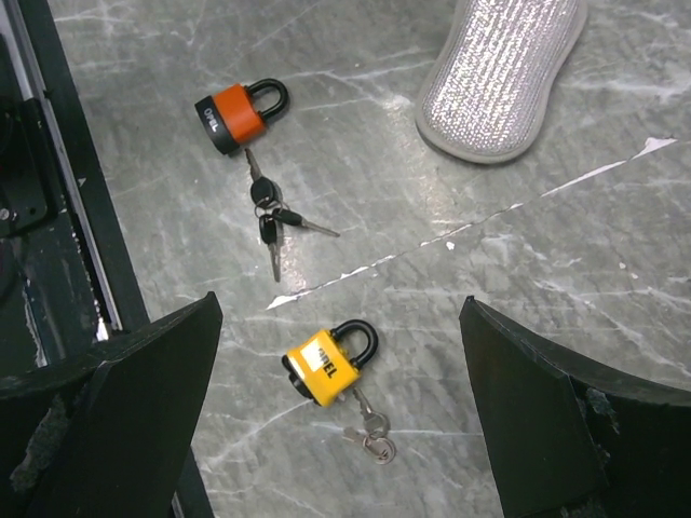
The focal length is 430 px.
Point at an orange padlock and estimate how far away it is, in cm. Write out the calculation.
Location: (231, 121)
Edge pixels: (206, 131), (287, 91)
Apparent size = sqrt((287 - 206)^2 + (131 - 91)^2) = 90 px
Actual size: about 7.3 cm
Distance from the camera = focal length * actual size / apparent size = 430 * 7.3 / 90 = 34.9 cm
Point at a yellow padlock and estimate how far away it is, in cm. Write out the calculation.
Location: (320, 369)
Edge pixels: (296, 389), (369, 322)
Apparent size = sqrt((369 - 296)^2 + (389 - 322)^2) = 99 px
Actual size: about 7.1 cm
Distance from the camera = focal length * actual size / apparent size = 430 * 7.1 / 99 = 30.8 cm
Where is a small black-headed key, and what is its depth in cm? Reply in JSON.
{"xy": [267, 221], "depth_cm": 33.1}
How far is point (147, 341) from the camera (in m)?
0.101
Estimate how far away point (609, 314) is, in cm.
30.0
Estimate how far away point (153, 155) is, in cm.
37.0
